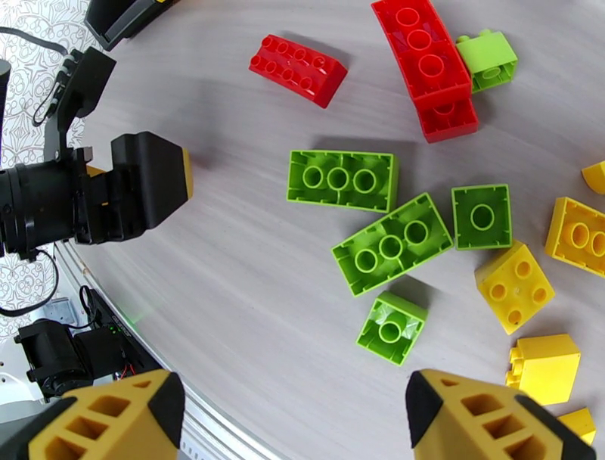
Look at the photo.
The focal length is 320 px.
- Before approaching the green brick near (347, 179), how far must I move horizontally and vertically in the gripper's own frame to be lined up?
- right 2.3 cm, then up 3.1 cm
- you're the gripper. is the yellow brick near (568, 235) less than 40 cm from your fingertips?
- yes
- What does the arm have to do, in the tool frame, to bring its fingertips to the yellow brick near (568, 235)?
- right 13.5 cm, then up 3.0 cm, then forward 4.6 cm
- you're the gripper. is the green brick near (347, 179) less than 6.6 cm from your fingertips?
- no
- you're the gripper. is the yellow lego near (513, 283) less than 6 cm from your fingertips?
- no
